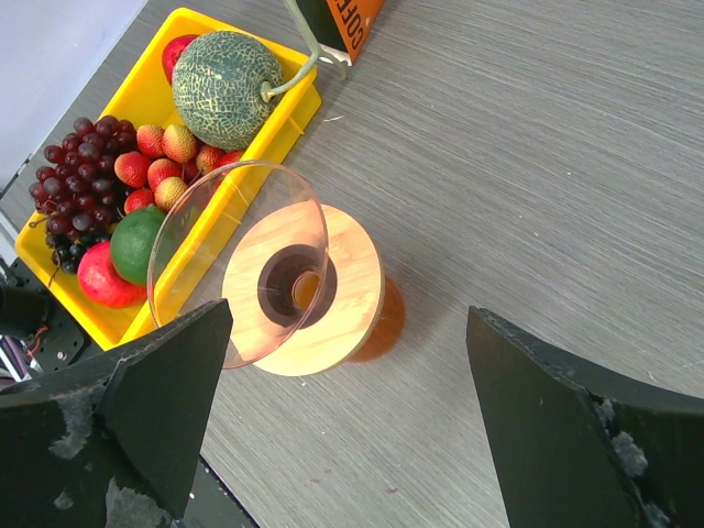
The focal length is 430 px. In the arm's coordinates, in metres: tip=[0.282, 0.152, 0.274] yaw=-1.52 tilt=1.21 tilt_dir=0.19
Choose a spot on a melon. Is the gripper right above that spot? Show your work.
Melon: at (221, 72)
Where the gripper would land: (446, 368)
Error right in the image ≈ -0.181 m
Error up in the image ≈ 0.269 m
Image right, in the arm's axes = (cos(yaw), sin(yaw)) = (cos(-1.52), sin(-1.52)) = (0.051, -0.999)
Image up, in the arm's axes = (-sin(yaw), cos(yaw)) = (0.999, 0.051)
Move = error right · image right + error up · image up = -0.181 · (0.051, -0.999) + 0.269 · (0.999, 0.051) = (0.260, 0.195) m
Goal = tip + move = (0.282, 0.152) + (0.260, 0.195) = (0.542, 0.347) m
Length of the move = √(0.260² + 0.195²) = 0.325 m
Lined up (within 0.02 m)? 0.325 ≥ 0.02, so no
